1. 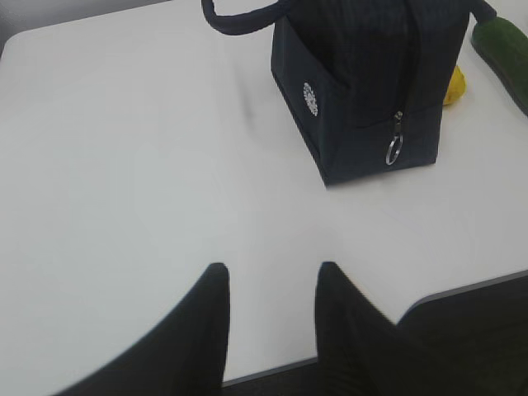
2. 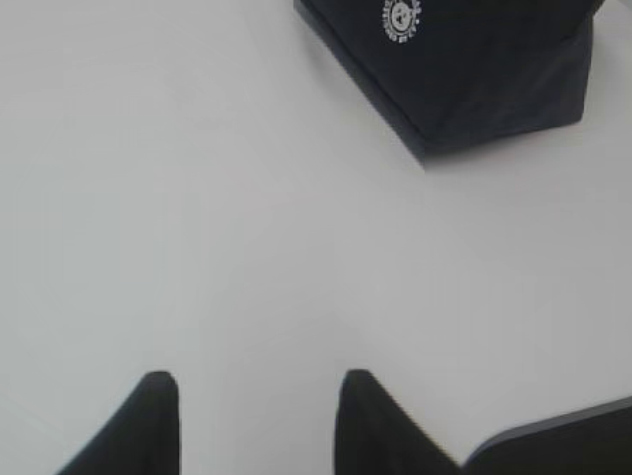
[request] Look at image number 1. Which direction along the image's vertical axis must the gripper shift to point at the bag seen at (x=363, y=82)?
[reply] up
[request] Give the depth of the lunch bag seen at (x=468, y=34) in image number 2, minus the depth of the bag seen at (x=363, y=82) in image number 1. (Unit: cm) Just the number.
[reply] 6.3
